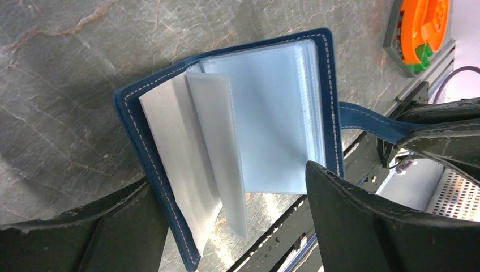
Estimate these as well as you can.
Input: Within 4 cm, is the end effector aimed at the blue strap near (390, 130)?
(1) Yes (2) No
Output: (2) No
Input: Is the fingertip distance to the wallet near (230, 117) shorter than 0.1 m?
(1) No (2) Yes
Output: (2) Yes
